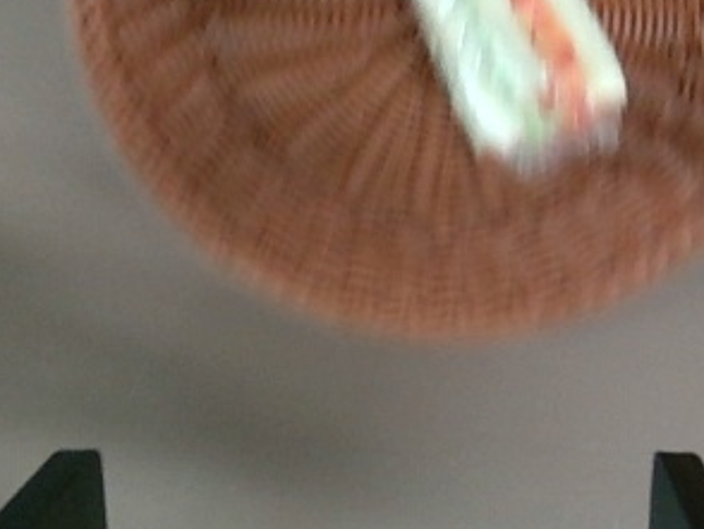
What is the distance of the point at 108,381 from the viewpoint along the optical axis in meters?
0.515

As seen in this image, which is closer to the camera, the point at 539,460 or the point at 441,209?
the point at 441,209

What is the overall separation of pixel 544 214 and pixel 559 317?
4.9 centimetres

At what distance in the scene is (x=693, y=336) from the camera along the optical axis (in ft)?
1.519

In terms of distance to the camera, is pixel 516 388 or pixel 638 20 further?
pixel 516 388

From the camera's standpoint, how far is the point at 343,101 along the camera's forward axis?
1.338 feet

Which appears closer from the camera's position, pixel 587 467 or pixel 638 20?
pixel 638 20

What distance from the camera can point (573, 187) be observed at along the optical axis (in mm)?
415

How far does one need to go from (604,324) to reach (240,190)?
0.194 meters

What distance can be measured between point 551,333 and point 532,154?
195 millimetres

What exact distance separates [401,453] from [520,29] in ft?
0.939

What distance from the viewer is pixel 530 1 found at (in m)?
0.296

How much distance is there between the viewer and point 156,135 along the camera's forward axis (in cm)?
39.1

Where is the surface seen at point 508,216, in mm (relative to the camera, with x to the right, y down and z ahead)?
(73, -22, 425)

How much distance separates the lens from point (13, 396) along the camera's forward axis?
0.525m

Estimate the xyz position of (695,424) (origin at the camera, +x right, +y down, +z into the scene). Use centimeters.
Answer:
(18.3, 8.5, 48.8)

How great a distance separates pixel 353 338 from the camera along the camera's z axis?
48.6 cm
